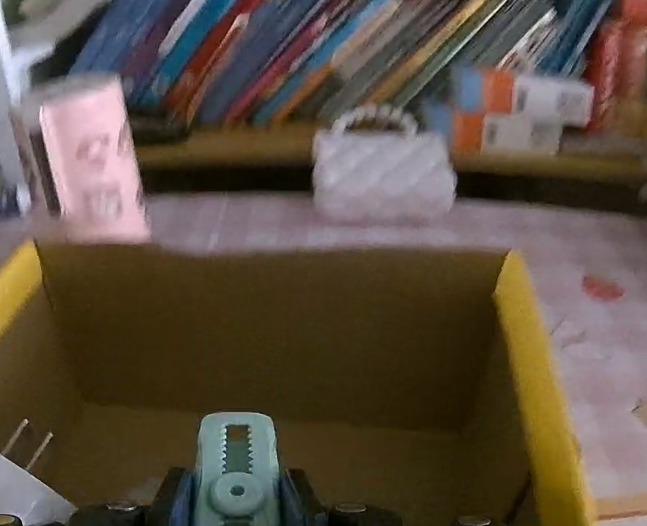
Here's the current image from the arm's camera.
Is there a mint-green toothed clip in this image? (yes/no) Yes
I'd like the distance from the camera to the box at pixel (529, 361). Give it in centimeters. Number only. 19.6
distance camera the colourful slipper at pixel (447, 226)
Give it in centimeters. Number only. Not found
